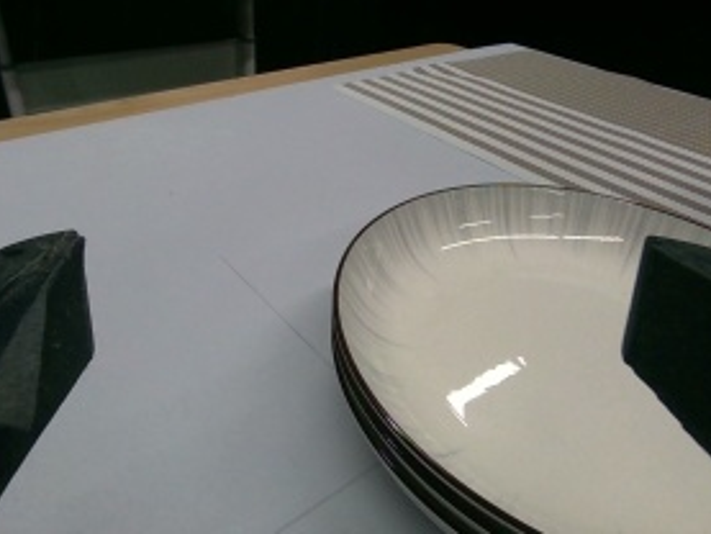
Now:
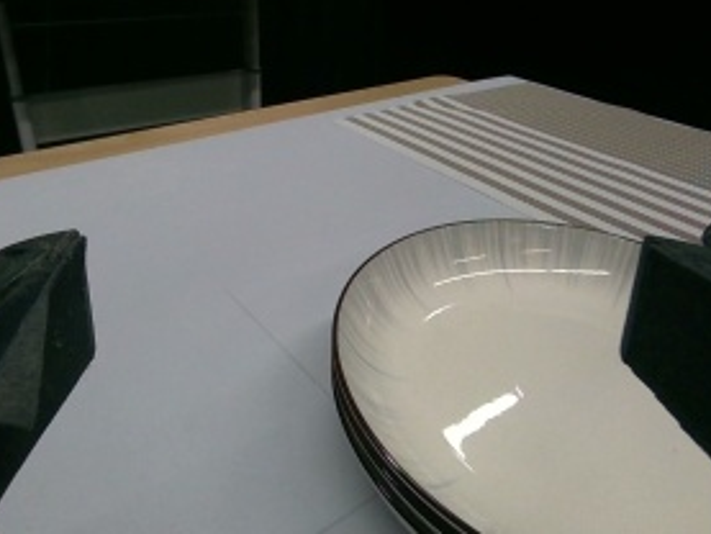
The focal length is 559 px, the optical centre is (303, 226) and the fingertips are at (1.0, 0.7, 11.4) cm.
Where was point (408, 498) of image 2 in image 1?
[414, 466]
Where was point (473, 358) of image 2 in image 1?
[477, 324]
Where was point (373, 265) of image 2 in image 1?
[374, 230]
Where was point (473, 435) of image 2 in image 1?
[478, 402]
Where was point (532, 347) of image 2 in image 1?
[537, 314]
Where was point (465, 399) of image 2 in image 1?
[470, 365]
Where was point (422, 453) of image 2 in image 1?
[426, 421]
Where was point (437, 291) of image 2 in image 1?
[440, 256]
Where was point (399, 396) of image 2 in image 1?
[402, 363]
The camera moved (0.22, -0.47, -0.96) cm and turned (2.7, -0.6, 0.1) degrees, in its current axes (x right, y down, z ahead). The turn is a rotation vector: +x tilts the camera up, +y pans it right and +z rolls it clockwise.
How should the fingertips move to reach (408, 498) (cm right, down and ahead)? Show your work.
In image 1: (414, 466)
Lens distortion: small
Without the rotation = (414, 466) rotated by (-2.7, 0.6, -0.1) degrees = (423, 498)
Parallax in x = 423 - 408 = 15 px
Pixels from centre = 423 - 303 = 120 px
Depth = (focal length * move right - pixels from centre * move ahead) / parallax = (559 * 0.22 - 120 * (-0.96)) / 15 = (122.98 - (-115.2)) / 15 = 238.18 / 15 = 15.9 cm
Right of the camera = (x - centre x) * depth / focal length = (408 - 303) * 15.9 / 559 = 3.0 cm
Down from the camera = (y - centre y) * depth / focal length = (498 - 226) * 15.9 / 559 = 7.7 cm
From the fingertips = (right, down, depth) - fingertips = (3.0, 7.7, 15.9) - (1.0, 0.7, 11.4) = (2.0, 7.0, 4.5) cm
Between the fingers? no
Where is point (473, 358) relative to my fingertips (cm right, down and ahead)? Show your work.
In image 1: (477, 324)
Lens distortion: small
Without the rotation = (477, 324) rotated by (-2.7, 0.6, -0.1) degrees = (485, 351)
Parallax in x = 485 - 473 = 12 px
Pixels from centre = 485 - 303 = 182 px
Depth = (focal length * move right - pixels from centre * move ahead) / parallax = (559 * 0.22 - 182 * (-0.96)) / 12 = (122.98 - (-174.72)) / 12 = 297.7 / 12 = 24.8 cm
Right of the camera = (x - centre x) * depth / focal length = (473 - 303) * 24.8 / 559 = 7.5 cm
Down from the camera = (y - centre y) * depth / focal length = (358 - 226) * 24.8 / 559 = 5.9 cm
From the fingertips = (right, down, depth) - fingertips = (7.5, 5.9, 24.8) - (1.0, 0.7, 11.4) = (6.5, 5.2, 13.4) cm
Between the fingers? no
